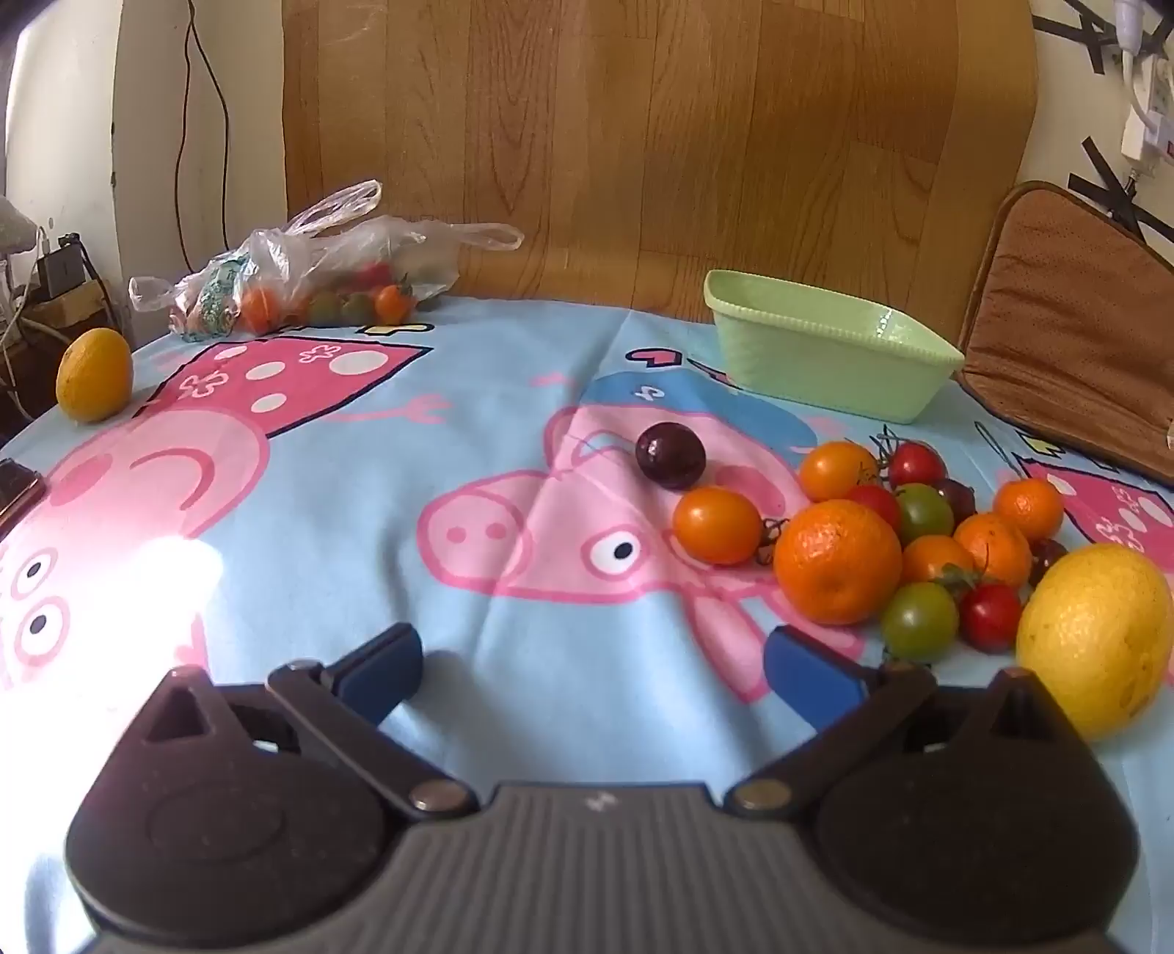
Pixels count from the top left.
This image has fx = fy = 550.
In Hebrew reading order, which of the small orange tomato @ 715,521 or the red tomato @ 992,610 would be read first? the red tomato
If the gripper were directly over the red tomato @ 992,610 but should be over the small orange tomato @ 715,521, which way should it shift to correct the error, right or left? left
